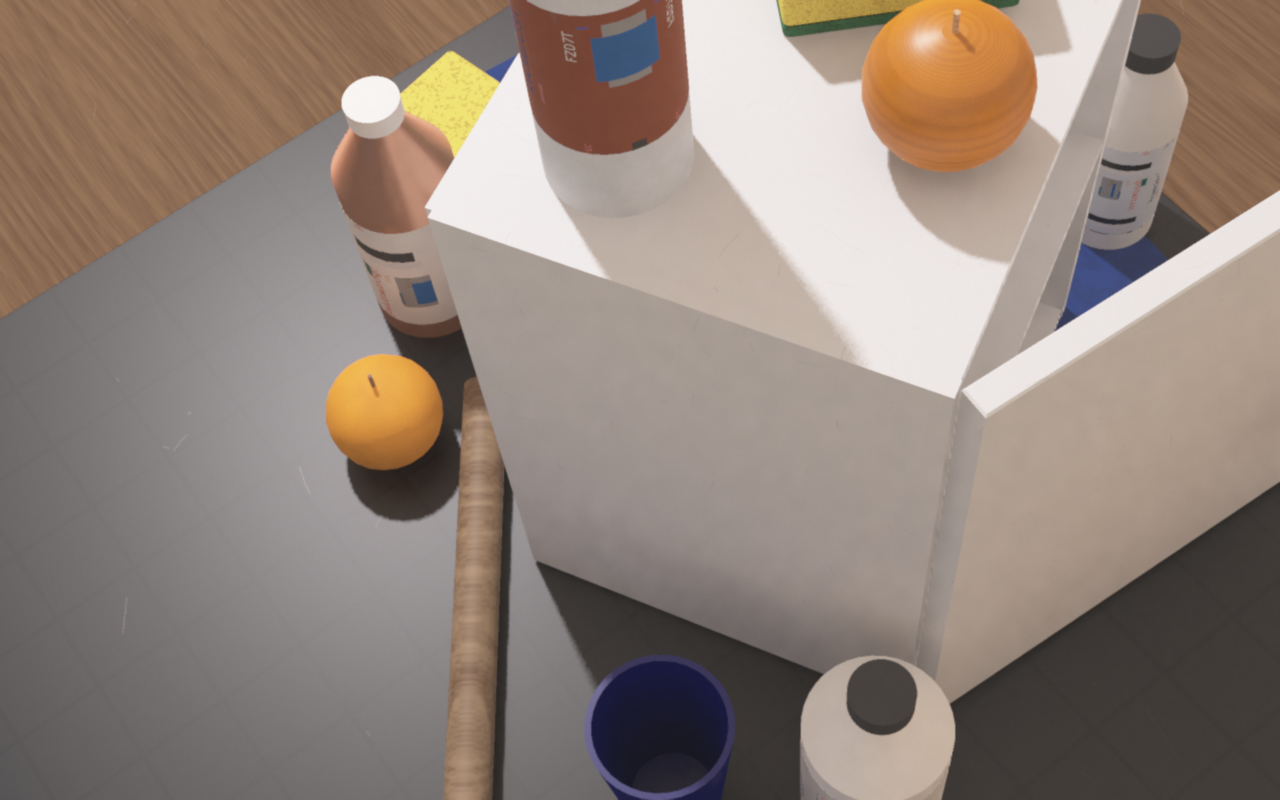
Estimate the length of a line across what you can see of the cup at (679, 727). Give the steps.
Actual size: about 6.9 cm
Edges: (584, 727), (734, 727)
Size in the image = 734 - 584 = 150 px
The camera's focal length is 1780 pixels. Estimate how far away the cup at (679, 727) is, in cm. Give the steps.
Distance from the camera = focal length * actual size / size in the image = 1780 * 6.9 / 150 = 81.9 cm
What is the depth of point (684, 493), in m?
0.809
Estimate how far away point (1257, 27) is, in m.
1.916
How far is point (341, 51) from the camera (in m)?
1.998
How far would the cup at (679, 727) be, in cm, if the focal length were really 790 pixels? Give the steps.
Distance from the camera = focal length * actual size / size in the image = 790 * 6.9 / 150 = 36.3 cm
